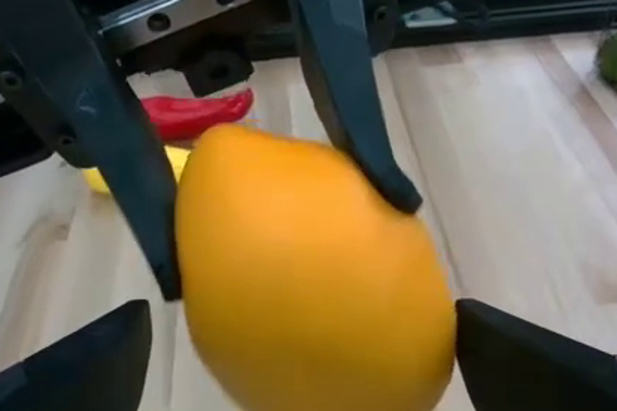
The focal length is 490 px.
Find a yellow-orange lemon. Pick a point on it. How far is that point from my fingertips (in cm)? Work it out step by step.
Where the fingertips would meet: pixel (315, 326), depth ≈ 10.9 cm
Yellow-orange lemon: pixel (321, 308), depth ≈ 8.2 cm
Forward = object depth − fingertip depth = 8.2 − 10.9 = -2.7 cm
Right of the fingertips ≈ -0.2 cm
Down from the fingertips ≈ -0.7 cm
Distance = √(forward² + right² + down²) = √((-2.7)² + (-0.2)² + (-0.7)²) = 2.8 cm
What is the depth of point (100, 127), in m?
0.10
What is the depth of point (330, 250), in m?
0.08
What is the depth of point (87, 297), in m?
0.33
